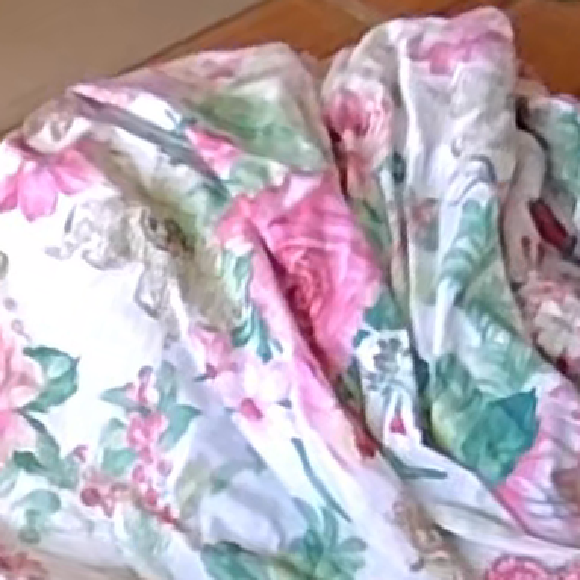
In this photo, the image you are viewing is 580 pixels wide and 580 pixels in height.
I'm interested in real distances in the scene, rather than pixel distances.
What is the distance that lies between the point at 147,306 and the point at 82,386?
80 millimetres

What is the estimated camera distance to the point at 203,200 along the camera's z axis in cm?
93.7

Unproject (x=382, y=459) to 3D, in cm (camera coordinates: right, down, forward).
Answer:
(6.4, 11.7, 81.5)

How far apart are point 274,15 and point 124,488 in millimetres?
646

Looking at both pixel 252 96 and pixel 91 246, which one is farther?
pixel 252 96

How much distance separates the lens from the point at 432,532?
789 millimetres

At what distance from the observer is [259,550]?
2.909 feet

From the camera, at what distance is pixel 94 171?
916 mm

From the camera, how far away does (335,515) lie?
2.679 ft

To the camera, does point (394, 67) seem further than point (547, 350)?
Yes

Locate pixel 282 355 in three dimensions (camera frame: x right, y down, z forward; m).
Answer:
(-0.005, 0.047, 0.851)

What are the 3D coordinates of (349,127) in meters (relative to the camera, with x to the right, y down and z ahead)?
(0.050, -0.135, 1.001)

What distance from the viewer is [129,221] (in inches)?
35.50

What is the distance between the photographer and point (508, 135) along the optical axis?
37.48 inches

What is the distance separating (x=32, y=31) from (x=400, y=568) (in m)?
1.901

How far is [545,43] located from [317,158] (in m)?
0.488

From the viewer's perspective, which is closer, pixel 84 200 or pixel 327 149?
pixel 84 200

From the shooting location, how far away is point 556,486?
2.531 feet

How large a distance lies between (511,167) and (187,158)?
256mm

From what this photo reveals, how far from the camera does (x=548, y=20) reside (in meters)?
1.353

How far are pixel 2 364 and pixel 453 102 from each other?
0.430 meters
